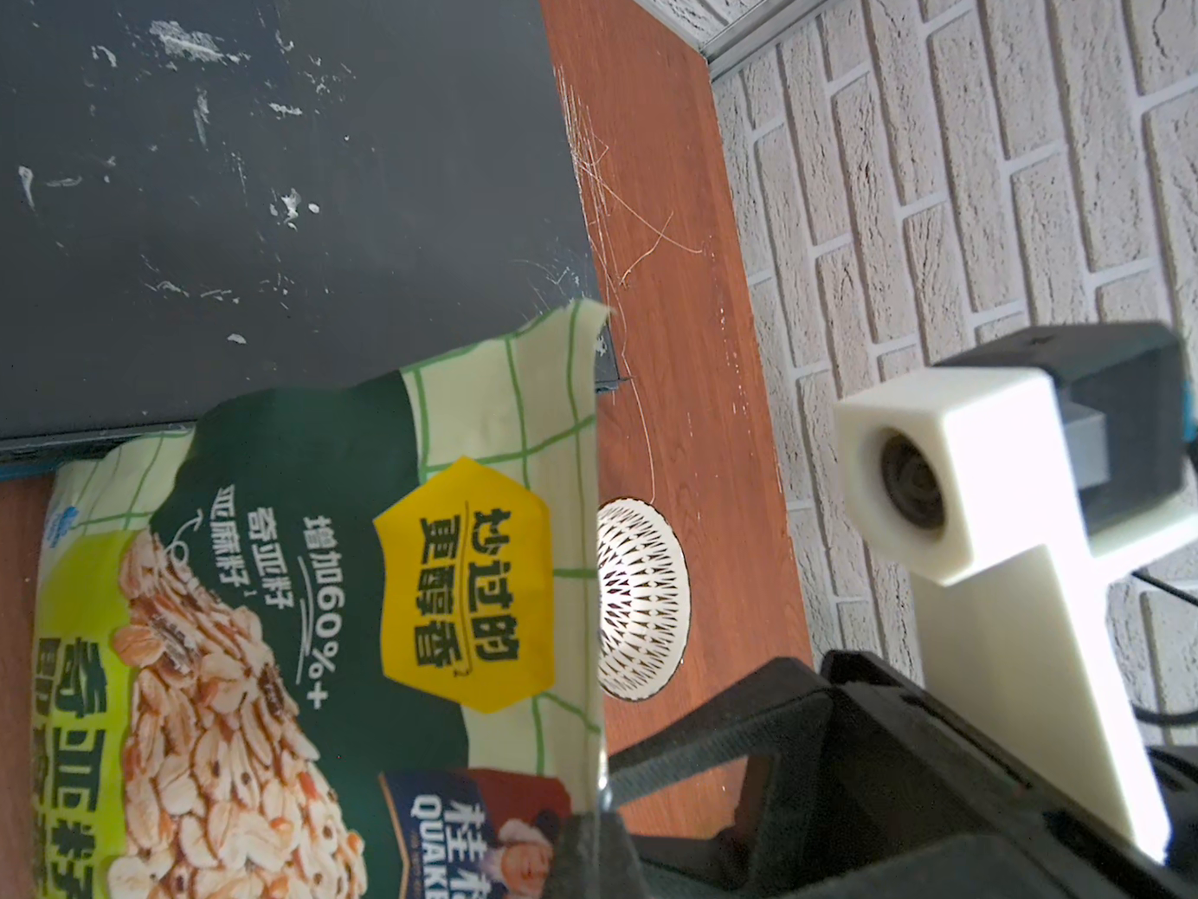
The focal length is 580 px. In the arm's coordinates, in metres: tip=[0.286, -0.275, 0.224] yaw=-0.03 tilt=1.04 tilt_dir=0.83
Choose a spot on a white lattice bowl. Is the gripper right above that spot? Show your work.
White lattice bowl: pixel (640, 573)
Where the gripper would land: (516, 810)
Offset right in the picture ≈ 0.235 m
Offset up in the picture ≈ 0.076 m
Picture right, in the arm's axes = (cos(yaw), sin(yaw)) = (cos(-0.03), sin(-0.03)) = (1.000, -0.030)
Picture up, in the arm's axes = (-sin(yaw), cos(yaw)) = (0.030, 1.000)
Move = offset right × picture right + offset up × picture up = 0.235 × (1.000, -0.030) + 0.076 × (0.030, 1.000) = (0.237, 0.069) m
New position = tip + move = (0.286, -0.275) + (0.237, 0.069) = (0.523, -0.206) m
Length of the move = √(0.237² + 0.069²) = 0.247 m
Lined up (within 0.02 m)? 0.247 ≥ 0.02, so no
